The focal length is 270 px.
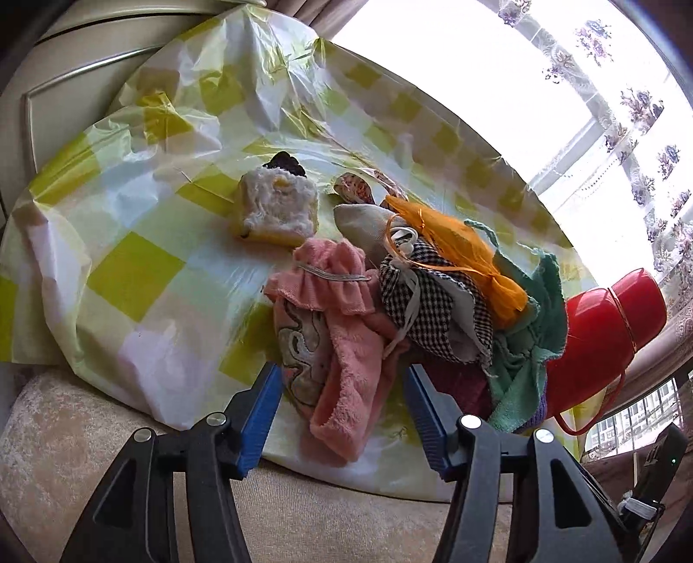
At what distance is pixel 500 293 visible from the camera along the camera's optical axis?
15.5 centimetres

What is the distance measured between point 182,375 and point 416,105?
23.02 inches

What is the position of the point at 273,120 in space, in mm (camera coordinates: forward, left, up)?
(294, 91, 240)

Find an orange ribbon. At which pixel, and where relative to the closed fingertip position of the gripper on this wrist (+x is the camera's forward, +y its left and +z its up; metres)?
(467, 255), offset (0.040, -0.089, 0.065)

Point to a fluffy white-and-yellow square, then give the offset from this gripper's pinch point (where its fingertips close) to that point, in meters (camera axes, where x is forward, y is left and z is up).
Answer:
(277, 208), offset (0.053, 0.046, 0.101)

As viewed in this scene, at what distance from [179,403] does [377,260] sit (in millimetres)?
171

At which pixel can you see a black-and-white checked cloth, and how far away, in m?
(433, 303), 0.155 m

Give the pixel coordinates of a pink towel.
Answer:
(342, 368)

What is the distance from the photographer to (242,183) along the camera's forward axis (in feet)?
0.576

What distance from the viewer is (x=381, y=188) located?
0.289 m

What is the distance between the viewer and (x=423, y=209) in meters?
0.196

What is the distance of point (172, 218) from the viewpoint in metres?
0.170

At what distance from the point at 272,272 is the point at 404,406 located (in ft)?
0.454

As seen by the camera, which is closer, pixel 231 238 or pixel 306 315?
pixel 306 315

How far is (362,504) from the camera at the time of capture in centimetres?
12.8

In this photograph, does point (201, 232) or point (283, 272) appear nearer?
point (283, 272)

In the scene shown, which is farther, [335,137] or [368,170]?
[335,137]

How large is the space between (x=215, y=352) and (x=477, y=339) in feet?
0.526

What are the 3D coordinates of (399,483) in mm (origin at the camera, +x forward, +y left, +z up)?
(145, -39, -124)

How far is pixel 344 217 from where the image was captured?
9.02 inches

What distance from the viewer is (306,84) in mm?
329
